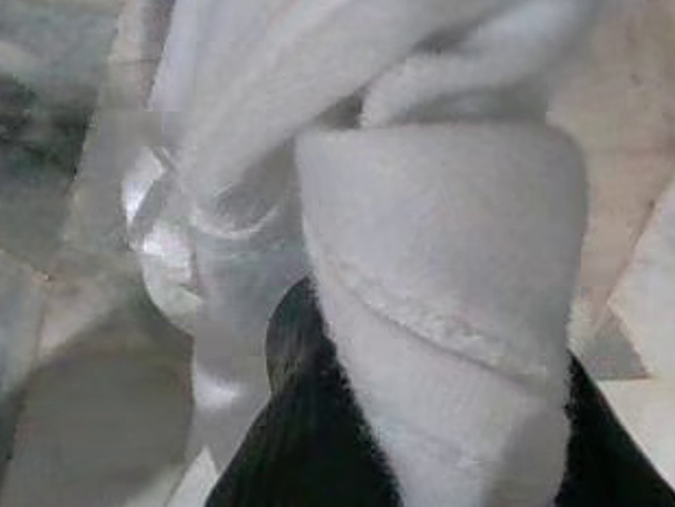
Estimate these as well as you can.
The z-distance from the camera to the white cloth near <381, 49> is 6.9 cm.
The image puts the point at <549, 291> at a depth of 6.2 cm.
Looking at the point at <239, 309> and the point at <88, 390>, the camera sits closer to the point at <239, 309>.
